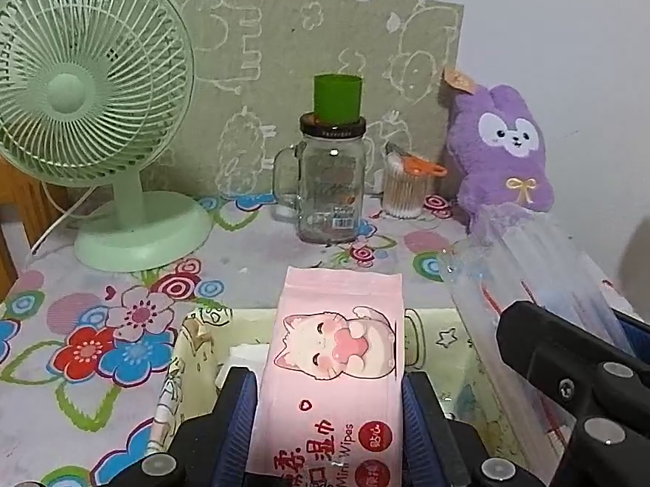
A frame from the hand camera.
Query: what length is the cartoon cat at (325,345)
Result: 32 mm.
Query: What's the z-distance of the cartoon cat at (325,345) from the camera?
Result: 128 mm.
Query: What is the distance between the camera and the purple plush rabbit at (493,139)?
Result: 524 mm.
